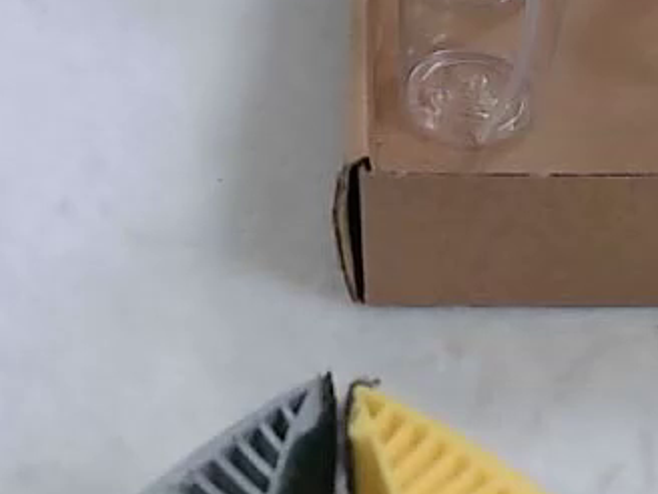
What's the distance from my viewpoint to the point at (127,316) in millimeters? 221 mm
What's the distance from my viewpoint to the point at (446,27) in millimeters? 251 mm
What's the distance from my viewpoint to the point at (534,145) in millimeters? 243 mm
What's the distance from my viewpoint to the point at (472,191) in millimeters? 188 mm
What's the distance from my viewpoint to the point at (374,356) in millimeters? 210 mm
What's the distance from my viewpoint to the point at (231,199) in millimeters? 238 mm
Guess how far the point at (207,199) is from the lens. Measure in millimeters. 239 mm
